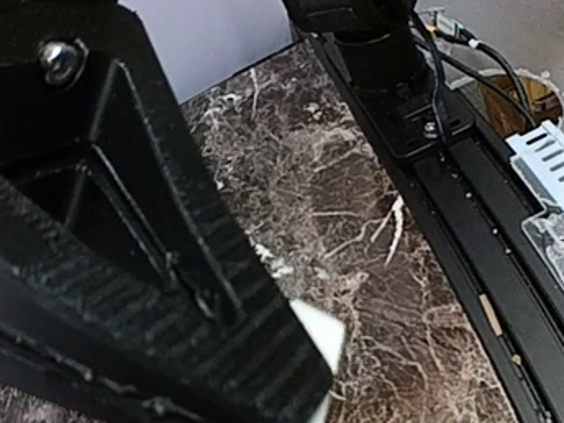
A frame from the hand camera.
<question>Compute the depth of the surface at (168, 56) in camera coordinates.</question>
<answer>0.644 metres.</answer>
<question>Could you work out the distance between the surface at (197, 125) and the surface at (169, 92)?</question>
<answer>0.488 metres.</answer>
<question>For this image, determine the depth of the surface at (338, 186).</question>
<answer>0.430 metres.</answer>
<question>Where along the depth axis is the surface at (169, 92), counting from the camera?</question>
<answer>0.089 metres.</answer>
<question>Pick the nearer of the surface at (376, 143) and the surface at (156, 31).</question>
<answer>The surface at (376, 143).</answer>
<question>Find the depth of the surface at (287, 102).</question>
<answer>0.526 metres.</answer>
